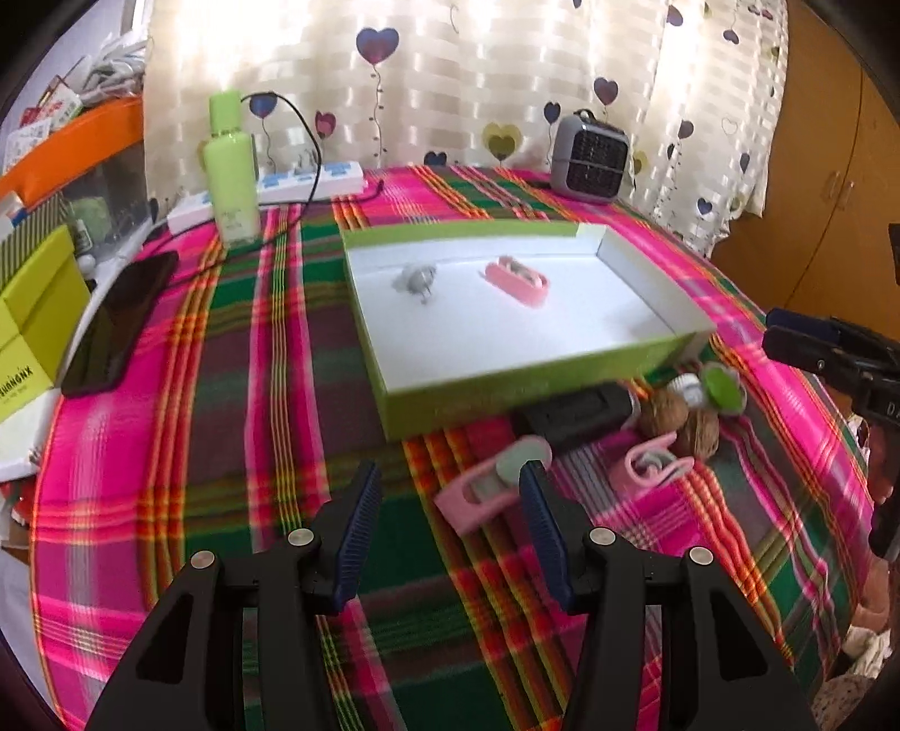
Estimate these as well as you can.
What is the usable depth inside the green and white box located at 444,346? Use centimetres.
approximately 3.4 centimetres
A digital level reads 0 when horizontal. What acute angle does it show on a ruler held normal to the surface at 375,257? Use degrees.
approximately 4 deg
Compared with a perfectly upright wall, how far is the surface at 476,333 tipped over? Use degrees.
approximately 90 deg
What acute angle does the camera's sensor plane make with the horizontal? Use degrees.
approximately 44 deg
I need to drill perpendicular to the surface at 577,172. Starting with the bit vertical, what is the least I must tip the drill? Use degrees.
approximately 85 deg
